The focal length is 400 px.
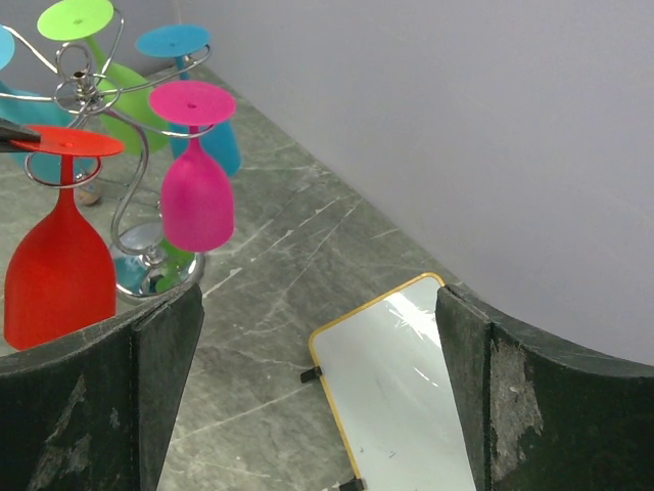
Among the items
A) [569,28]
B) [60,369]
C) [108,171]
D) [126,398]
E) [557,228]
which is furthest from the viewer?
[108,171]

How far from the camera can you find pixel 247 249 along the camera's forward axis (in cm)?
67.9

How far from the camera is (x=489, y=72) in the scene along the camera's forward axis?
1.555ft

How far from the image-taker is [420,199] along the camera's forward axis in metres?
0.679

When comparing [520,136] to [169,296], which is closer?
[169,296]

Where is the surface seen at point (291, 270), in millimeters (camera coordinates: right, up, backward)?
(-71, -46, -670)

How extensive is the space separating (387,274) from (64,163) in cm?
51.1

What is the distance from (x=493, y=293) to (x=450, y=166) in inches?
9.27

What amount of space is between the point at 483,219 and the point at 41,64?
834 mm

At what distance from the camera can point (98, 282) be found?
327 mm

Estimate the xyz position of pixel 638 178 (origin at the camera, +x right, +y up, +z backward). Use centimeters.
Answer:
(32.1, 6.8, -42.0)

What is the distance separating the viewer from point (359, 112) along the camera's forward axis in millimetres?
665

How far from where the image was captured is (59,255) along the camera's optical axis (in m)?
0.307

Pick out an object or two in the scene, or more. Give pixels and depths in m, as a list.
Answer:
- rack [84, 90]: 0.366 m

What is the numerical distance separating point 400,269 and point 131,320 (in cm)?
62.8

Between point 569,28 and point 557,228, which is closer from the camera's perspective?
point 569,28

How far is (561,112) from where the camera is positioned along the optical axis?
440mm

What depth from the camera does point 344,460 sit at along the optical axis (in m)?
0.530
